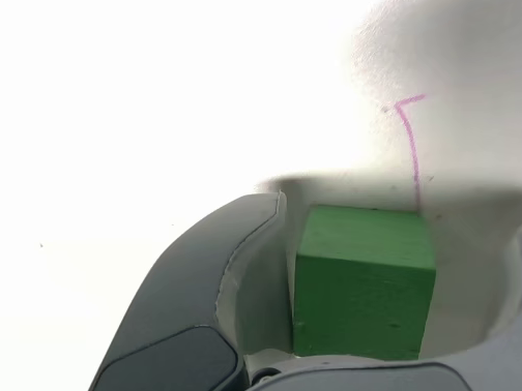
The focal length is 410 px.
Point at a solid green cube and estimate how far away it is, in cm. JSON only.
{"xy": [366, 270], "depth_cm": 11.5}
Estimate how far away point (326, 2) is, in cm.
12.3
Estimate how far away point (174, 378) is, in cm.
6.6
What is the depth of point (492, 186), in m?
0.137
